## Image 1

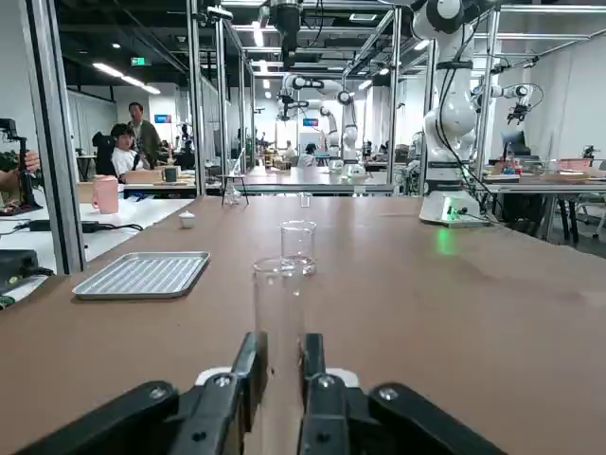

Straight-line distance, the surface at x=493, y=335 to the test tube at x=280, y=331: 478 mm.
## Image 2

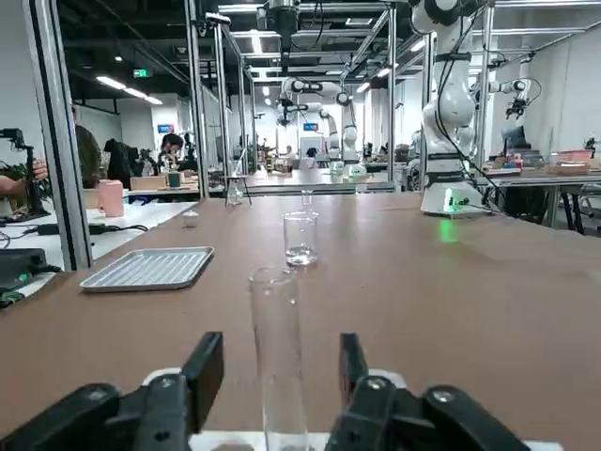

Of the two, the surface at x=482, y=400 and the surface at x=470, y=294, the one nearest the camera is the surface at x=482, y=400.
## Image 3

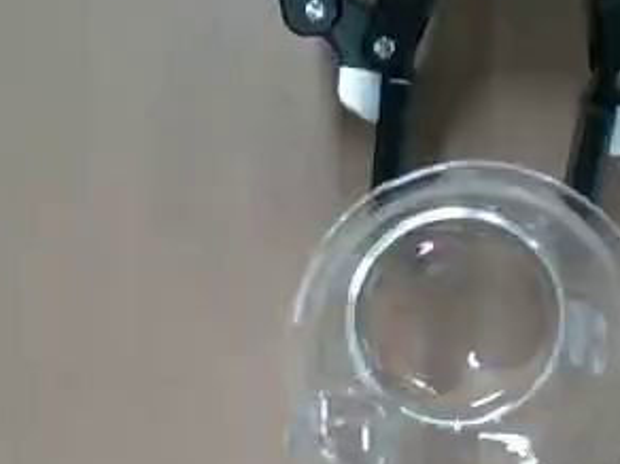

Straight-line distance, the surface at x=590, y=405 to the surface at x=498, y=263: 55 mm.
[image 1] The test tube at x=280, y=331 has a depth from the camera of 130 mm.
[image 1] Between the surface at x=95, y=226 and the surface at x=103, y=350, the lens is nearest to the surface at x=103, y=350.
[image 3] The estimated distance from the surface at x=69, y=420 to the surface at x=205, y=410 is 46 mm.
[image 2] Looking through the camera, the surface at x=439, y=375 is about 368 mm away.
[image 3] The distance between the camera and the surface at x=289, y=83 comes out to 271 mm.
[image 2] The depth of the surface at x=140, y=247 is 931 mm.
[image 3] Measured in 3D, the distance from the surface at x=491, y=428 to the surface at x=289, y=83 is 128 mm.
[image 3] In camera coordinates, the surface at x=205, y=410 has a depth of 273 mm.
